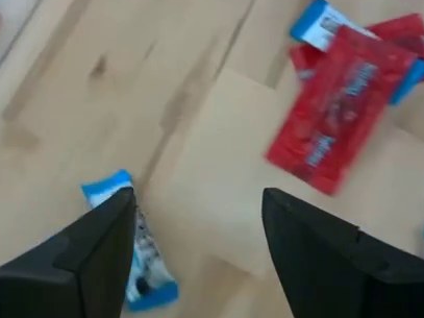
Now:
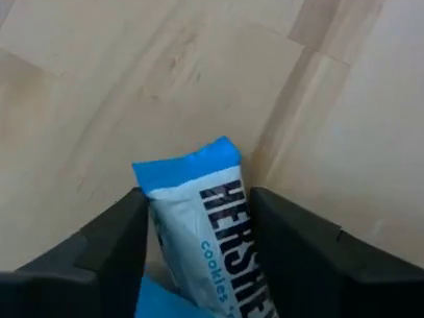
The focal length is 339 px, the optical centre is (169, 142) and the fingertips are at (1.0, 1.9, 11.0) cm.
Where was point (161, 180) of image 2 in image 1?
[97, 189]
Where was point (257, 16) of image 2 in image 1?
[145, 115]
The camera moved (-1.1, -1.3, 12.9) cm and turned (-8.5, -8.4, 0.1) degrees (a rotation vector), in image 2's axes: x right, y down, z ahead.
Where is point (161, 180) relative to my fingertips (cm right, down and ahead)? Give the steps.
Same point in image 1: (97, 189)
Lens distortion: small
Corrected for the turn = (97, 189) rotated by (8.5, 8.4, -0.1) degrees = (148, 138)
Parallax in y = 138 - 180 = -42 px
Pixels from centre = 138 - 142 = -4 px
Depth = (focal length * move down - pixels from centre * move ahead) / parallax = (339 * (-1.3) - (-4) * 12.9) / (-42) = (-440.7 - (-51.6)) / (-42) = -389.1 / (-42) = 9.3 cm
Right of the camera = (x - centre x) * depth / focal length = (161 - 169) * 9.3 / 339 = -0.2 cm
Down from the camera = (y - centre y) * depth / focal length = (180 - 142) * 9.3 / 339 = 1.0 cm
From the fingertips = (right, down, depth) - fingertips = (-0.2, 1.0, 9.3) - (1.0, 1.9, 11.0) = (-1.2, -0.9, -1.7) cm
Would the fingertips close on that exact spot? maybe
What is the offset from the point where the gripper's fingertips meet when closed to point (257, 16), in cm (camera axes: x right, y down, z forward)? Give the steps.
Same point in image 1: (145, 115)
Lens distortion: small
Corrected for the turn = (145, 115) rotated by (8.5, 8.4, -0.1) degrees = (195, 63)
Parallax in x = 195 - 257 = -62 px
Pixels from centre = 195 - 169 = 26 px
Depth = (focal length * move right - pixels from centre * move ahead) / parallax = (339 * (-1.1) - 26 * 12.9) / (-62) = (-372.9 - 335.4) / (-62) = -708.3 / (-62) = 11.4 cm
Right of the camera = (x - centre x) * depth / focal length = (257 - 169) * 11.4 / 339 = 3.0 cm
Down from the camera = (y - centre y) * depth / focal length = (16 - 142) * 11.4 / 339 = -4.2 cm
From the fingertips = (right, down, depth) - fingertips = (3.0, -4.2, 11.4) - (1.0, 1.9, 11.0) = (2.0, -6.1, 0.4) cm
Would the fingertips close on that exact spot? no
